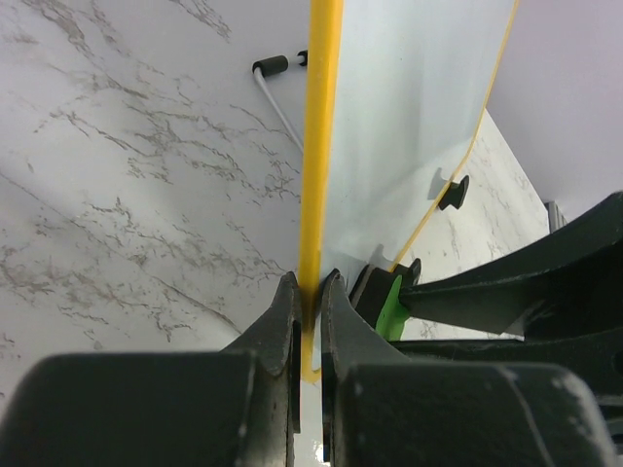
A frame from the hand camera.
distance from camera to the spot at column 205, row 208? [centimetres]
around 19.1 cm
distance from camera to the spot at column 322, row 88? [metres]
around 0.091 m
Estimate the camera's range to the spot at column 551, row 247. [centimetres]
around 15.3 cm
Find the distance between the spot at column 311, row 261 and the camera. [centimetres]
around 12.0 cm
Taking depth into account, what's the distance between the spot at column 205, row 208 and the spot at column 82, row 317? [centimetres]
around 7.4 cm
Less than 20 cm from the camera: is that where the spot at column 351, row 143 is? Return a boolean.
true
